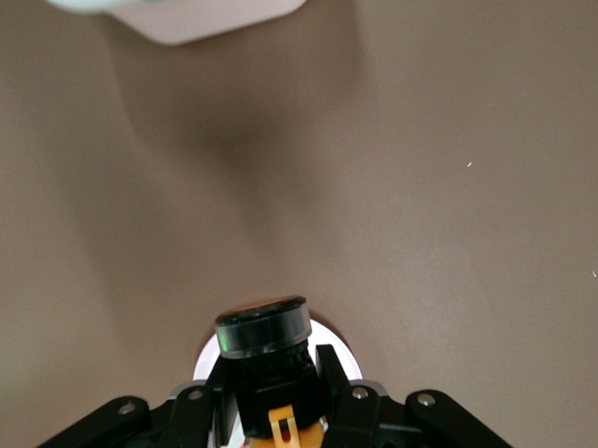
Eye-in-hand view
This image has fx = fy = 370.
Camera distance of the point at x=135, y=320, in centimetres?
41.8 centimetres

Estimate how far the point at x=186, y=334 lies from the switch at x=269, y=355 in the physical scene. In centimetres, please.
32.2 centimetres

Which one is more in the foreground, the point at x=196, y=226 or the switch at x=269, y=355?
the switch at x=269, y=355

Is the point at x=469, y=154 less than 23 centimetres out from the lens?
no

